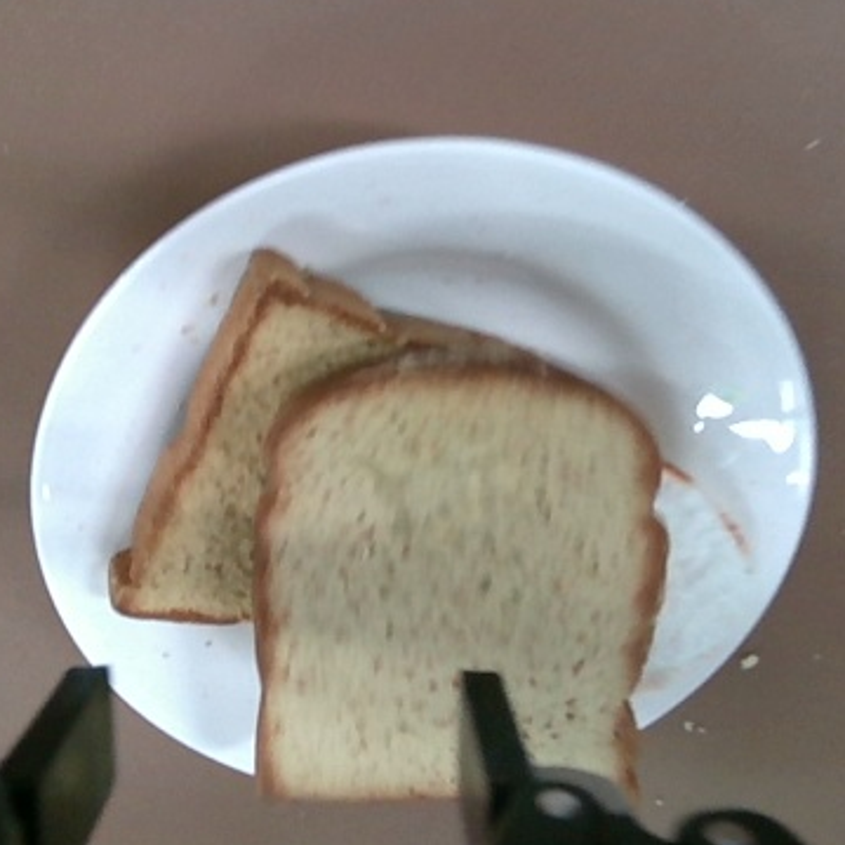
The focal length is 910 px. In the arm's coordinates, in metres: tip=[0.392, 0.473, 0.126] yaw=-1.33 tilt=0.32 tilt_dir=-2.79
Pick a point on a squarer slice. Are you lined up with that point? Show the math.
Squarer slice: pixel (210, 488)
Spot straight below the gripper: (294, 497)
Error right in the picture ≈ -0.023 m
Error up in the picture ≈ -0.007 m
Picture right, in the arm's axes = (cos(yaw), sin(yaw)) = (cos(-1.33), sin(-1.33)) = (0.238, -0.971)
Picture up, in the arm's axes = (-sin(yaw), cos(yaw)) = (0.971, 0.238)
Move = error right × picture right + error up × picture up = -0.023 × (0.238, -0.971) + (-0.007) × (0.971, 0.238) = (-0.012, 0.021) m
New position = tip + move = (0.392, 0.473) + (-0.012, 0.021) = (0.380, 0.494) m
Distance to move = √((-0.012)² + 0.021²) = 0.024 m
Lined up (within 0.02 m)? 0.024 ≥ 0.02, so no
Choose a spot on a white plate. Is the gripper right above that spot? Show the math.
White plate: pixel (535, 205)
Spot straight below the gripper: (294, 497)
Error right in the picture ≈ 0.062 m
Error up in the picture ≈ 0.067 m
Picture right, in the arm's axes = (cos(yaw), sin(yaw)) = (cos(-1.33), sin(-1.33)) = (0.238, -0.971)
Picture up, in the arm's axes = (-sin(yaw), cos(yaw)) = (0.971, 0.238)
Move = error right × picture right + error up × picture up = 0.062 × (0.238, -0.971) + 0.067 × (0.971, 0.238) = (0.080, -0.044) m
New position = tip + move = (0.392, 0.473) + (0.080, -0.044) = (0.472, 0.429) m
Distance to move = √(0.080² + (-0.044)²) = 0.091 m
Lined up (within 0.02 m)? 0.091 ≥ 0.02, so no
